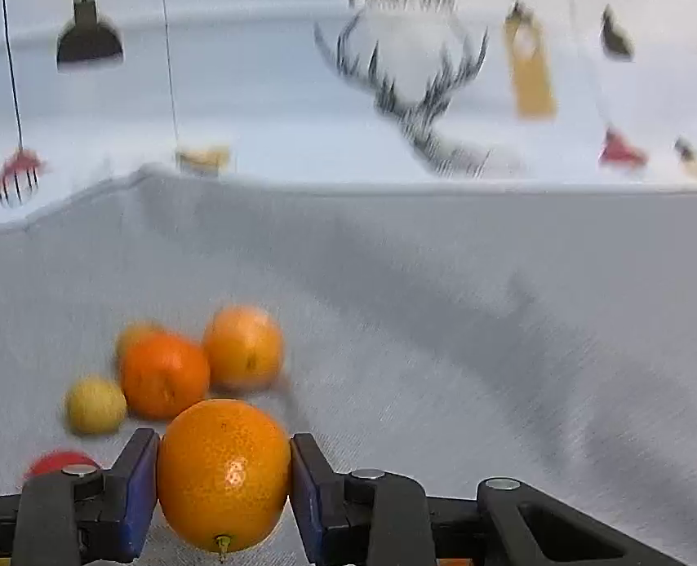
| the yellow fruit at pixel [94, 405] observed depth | 221 millimetres |
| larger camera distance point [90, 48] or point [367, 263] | point [90, 48] |
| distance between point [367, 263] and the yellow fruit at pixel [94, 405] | 172 millimetres |
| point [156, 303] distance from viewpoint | 296 millimetres |
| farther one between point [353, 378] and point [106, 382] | point [353, 378] |
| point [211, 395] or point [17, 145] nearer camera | point [211, 395] |
